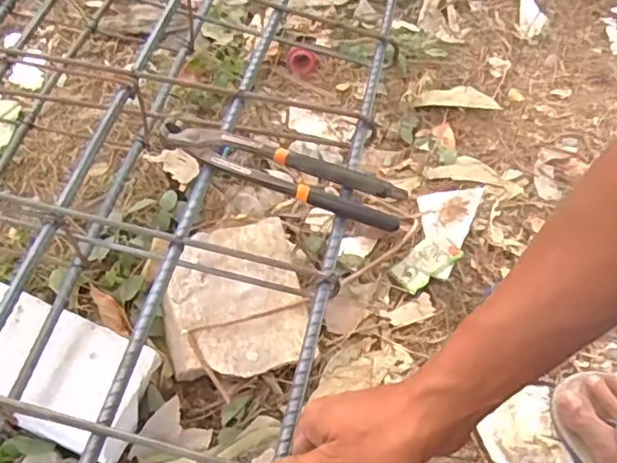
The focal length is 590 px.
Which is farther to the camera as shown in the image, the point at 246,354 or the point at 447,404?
the point at 246,354

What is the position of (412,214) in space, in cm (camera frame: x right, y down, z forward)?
(12.6, -2.1, 71.5)

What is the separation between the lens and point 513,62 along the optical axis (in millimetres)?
849

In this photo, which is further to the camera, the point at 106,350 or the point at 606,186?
the point at 106,350

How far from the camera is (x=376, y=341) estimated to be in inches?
25.13

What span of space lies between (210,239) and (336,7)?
454 mm

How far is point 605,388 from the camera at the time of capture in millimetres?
575

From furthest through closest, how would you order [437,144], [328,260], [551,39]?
[551,39] > [437,144] > [328,260]

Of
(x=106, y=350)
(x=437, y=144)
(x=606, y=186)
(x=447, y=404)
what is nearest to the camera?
(x=606, y=186)

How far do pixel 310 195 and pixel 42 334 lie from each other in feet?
0.862

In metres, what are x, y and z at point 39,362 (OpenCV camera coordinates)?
(-0.237, 0.116, 0.521)

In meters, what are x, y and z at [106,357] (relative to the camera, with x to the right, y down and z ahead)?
(-0.184, 0.115, 0.539)

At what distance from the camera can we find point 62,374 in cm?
52.3

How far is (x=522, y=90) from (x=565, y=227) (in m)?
0.573

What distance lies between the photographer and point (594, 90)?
82.8 centimetres

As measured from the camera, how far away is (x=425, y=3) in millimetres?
893

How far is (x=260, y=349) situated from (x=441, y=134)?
1.245 feet

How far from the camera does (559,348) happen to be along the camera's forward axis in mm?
331

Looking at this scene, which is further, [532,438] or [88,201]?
[88,201]

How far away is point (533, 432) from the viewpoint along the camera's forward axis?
1.900 feet

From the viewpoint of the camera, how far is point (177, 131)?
0.517 metres

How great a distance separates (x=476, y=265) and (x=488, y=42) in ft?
1.259

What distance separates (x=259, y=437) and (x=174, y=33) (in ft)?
1.874
